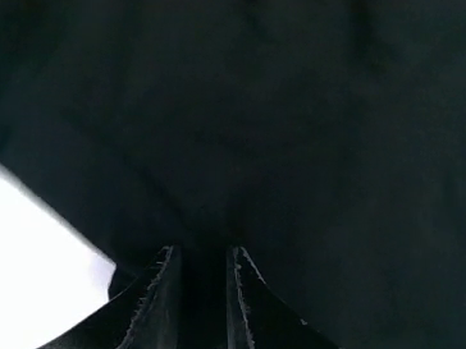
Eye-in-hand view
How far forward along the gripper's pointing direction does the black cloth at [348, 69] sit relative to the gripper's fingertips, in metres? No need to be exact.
0.04 metres forward.

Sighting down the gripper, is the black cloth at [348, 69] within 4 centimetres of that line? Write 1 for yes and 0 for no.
0

